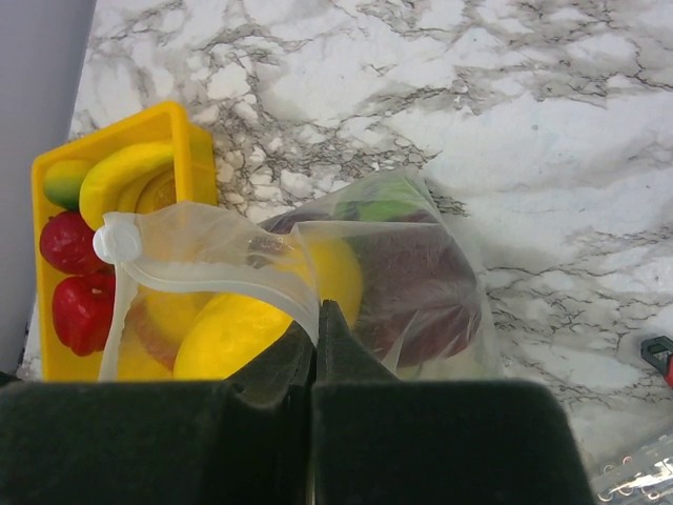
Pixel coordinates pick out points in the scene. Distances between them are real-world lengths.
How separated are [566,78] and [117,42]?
52.8cm

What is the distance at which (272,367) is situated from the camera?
85 mm

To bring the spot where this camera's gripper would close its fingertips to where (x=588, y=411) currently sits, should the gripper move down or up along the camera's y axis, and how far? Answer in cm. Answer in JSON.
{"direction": "down", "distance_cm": 9.2}

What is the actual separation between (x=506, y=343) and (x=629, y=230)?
117 millimetres

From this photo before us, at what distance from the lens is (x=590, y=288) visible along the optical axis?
0.293 m

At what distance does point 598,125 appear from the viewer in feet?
0.963

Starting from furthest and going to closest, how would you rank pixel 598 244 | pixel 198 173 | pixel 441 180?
1. pixel 198 173
2. pixel 441 180
3. pixel 598 244

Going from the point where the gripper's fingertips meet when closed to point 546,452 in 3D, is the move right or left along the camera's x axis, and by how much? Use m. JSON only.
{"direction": "right", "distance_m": 0.021}

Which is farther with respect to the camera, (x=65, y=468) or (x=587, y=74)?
(x=587, y=74)

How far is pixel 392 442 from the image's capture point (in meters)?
0.031

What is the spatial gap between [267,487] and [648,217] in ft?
1.052

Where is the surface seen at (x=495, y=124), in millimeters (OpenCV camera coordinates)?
(124, -103, 324)

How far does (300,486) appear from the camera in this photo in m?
0.068

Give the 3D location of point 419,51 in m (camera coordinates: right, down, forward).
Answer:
(0.069, -0.175, 0.353)

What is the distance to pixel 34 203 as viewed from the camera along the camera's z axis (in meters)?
0.487

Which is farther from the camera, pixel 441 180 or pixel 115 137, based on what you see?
pixel 115 137

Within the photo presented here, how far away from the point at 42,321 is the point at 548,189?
0.543 meters

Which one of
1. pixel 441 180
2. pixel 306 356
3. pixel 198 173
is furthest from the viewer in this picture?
pixel 198 173

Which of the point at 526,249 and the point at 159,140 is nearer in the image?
the point at 526,249

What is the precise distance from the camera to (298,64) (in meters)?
0.406

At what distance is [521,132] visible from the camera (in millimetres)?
316

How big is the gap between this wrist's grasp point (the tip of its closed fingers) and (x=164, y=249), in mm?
65

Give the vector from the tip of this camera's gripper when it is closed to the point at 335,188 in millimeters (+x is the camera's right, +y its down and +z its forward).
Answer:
(3, -81, 234)

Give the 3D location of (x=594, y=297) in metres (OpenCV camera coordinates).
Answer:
(0.182, 0.030, 0.292)

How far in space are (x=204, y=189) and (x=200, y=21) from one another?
0.207 metres

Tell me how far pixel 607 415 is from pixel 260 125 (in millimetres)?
389

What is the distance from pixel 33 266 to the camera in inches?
24.56
